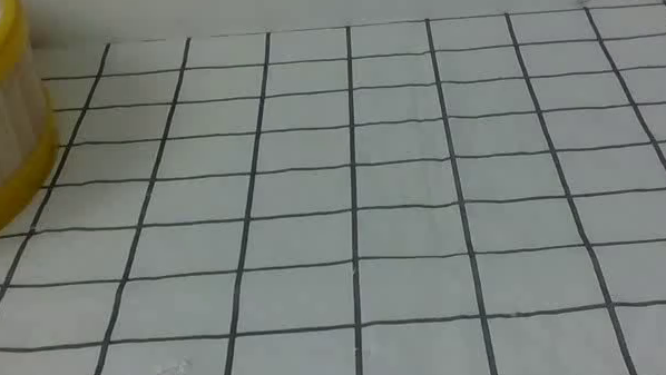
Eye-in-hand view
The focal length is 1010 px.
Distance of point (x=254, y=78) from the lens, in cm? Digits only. 57
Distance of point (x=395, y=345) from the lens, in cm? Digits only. 36
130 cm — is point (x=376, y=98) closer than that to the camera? yes
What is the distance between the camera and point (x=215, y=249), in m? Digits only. 0.42
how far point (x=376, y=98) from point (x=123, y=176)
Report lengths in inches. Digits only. 5
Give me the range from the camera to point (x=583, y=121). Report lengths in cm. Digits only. 49
